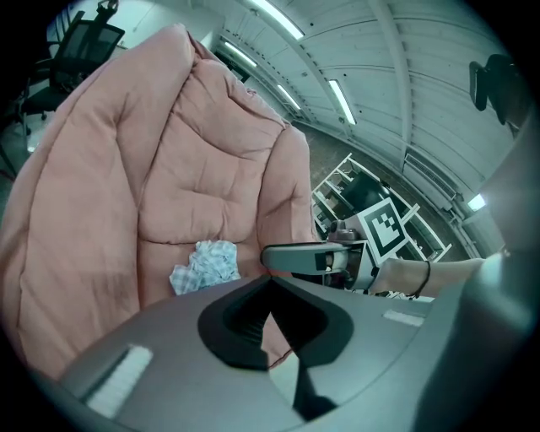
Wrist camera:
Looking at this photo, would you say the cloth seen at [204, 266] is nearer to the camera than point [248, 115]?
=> Yes
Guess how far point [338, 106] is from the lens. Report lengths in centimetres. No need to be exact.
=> Point [338, 106] sits about 247 centimetres away.
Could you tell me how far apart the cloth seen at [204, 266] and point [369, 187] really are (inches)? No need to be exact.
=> My estimate is 129 inches.
